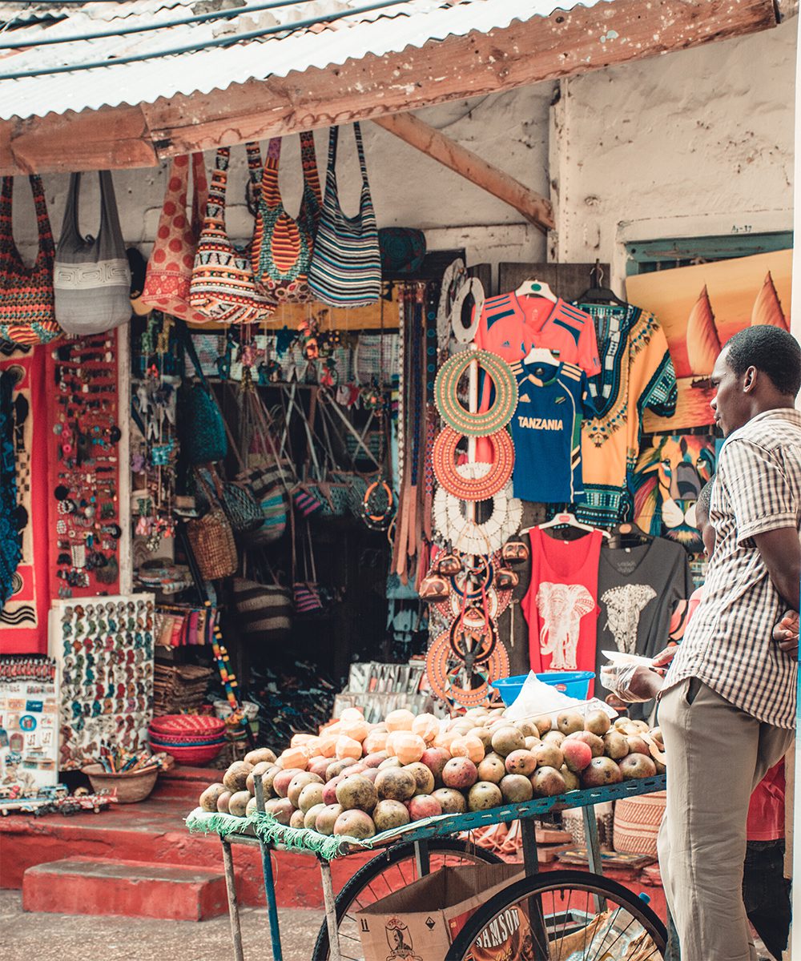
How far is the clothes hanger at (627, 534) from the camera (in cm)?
634.8
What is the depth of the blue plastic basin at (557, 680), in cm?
453.9
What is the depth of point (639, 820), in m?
5.633
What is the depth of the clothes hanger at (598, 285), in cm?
622.3
